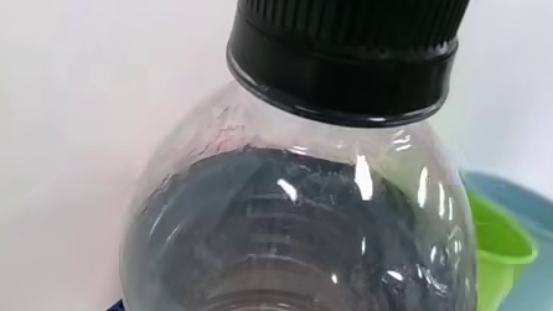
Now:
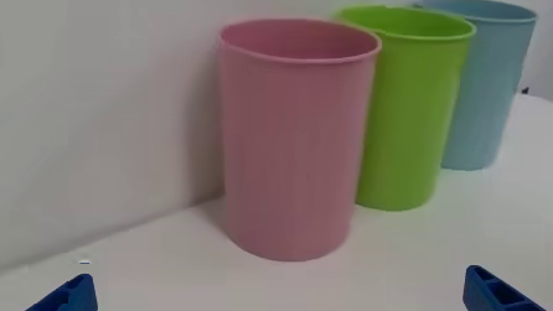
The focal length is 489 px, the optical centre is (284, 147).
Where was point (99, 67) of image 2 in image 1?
[24, 176]
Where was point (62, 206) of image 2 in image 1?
out of view
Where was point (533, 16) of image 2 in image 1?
out of view
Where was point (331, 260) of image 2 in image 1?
out of view
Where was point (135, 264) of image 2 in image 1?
out of view
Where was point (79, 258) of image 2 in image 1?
out of view
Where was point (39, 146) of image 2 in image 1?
out of view
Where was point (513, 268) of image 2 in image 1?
out of view
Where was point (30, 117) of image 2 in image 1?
out of view
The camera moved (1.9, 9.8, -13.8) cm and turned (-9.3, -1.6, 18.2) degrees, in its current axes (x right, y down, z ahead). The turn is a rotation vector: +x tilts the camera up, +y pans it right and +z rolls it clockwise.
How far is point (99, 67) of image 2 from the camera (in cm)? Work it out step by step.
Match in image 1: (24, 176)
Lens distortion: small
Corrected for the turn = (24, 176) rotated by (9.3, 1.6, -18.2) degrees = (53, 174)
Disparity in y = 174 - 67 = 107 px
Pixels from centre = 174 - 147 = 27 px
Depth = (focal length × move down - pixels from centre × move ahead) / disparity = (489 × 9.8 - 27 × (-13.8)) / 107 = (4792.2 - (-372.6)) / 107 = 5164.8 / 107 = 48.3 cm
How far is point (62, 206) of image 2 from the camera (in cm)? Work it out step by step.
Match in image 1: out of view, so can't triangulate
Depth by eye ≈ 50.9 cm
